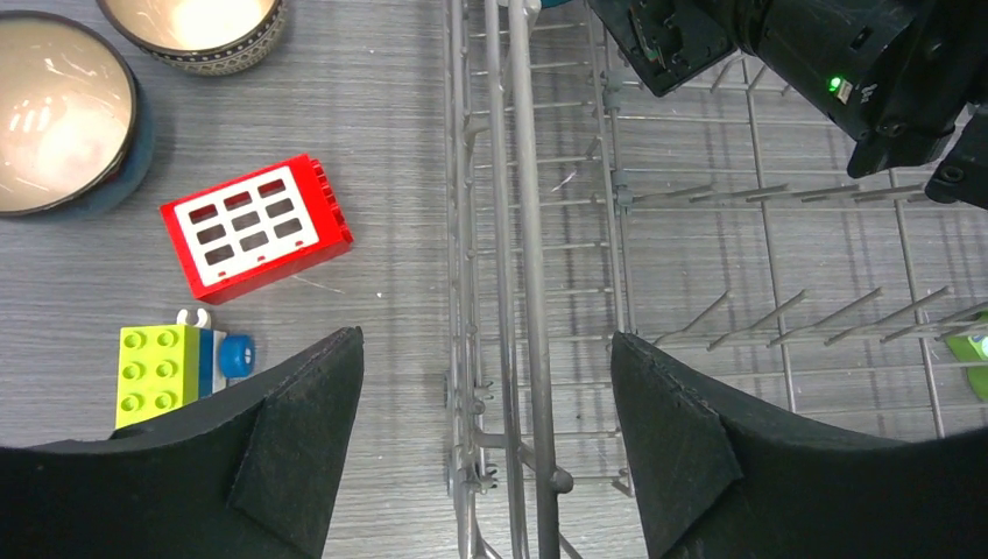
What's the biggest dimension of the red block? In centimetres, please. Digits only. 9.9
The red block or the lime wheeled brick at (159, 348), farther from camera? red block
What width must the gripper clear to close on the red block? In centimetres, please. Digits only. 6.7
